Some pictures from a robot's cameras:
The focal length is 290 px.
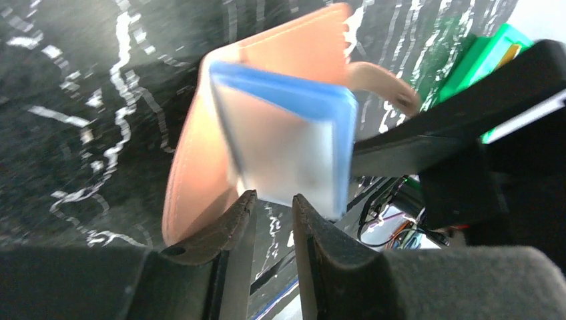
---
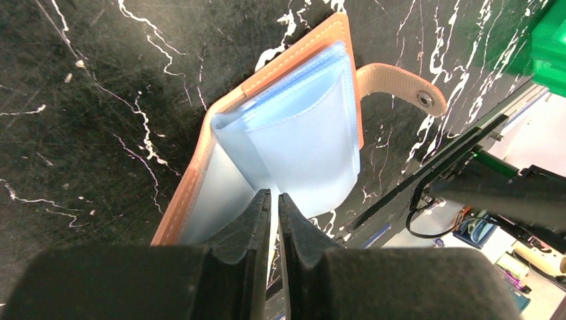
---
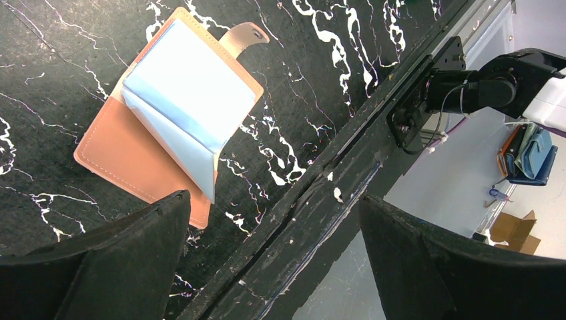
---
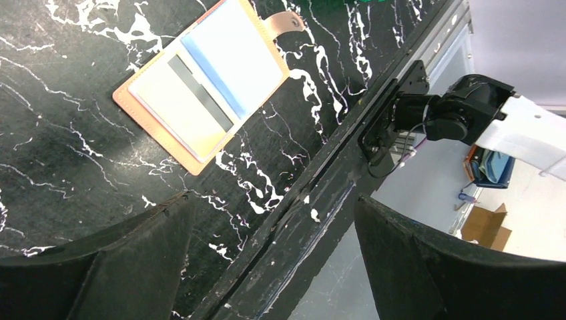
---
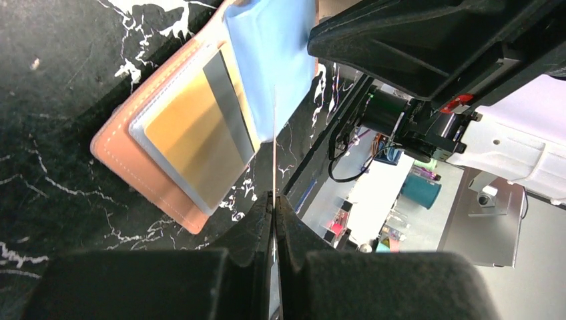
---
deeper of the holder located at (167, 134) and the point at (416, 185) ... the point at (416, 185)
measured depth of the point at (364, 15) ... 151 mm
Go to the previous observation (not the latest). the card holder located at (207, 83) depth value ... 269 mm
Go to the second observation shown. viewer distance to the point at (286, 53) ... 123 mm
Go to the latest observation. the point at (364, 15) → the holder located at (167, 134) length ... 118 mm
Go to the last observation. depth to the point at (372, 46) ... 163 mm
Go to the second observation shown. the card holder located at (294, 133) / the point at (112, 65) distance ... 70 mm
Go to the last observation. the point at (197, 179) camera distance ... 151 mm
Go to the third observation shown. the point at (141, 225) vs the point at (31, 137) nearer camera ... the point at (141, 225)
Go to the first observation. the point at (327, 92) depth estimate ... 106 mm
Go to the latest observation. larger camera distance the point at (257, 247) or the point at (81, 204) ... the point at (81, 204)
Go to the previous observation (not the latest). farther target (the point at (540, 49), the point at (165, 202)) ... the point at (540, 49)
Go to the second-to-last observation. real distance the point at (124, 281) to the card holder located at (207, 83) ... 217 mm
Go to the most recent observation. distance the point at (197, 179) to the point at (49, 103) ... 75 mm
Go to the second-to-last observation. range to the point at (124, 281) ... 82 mm
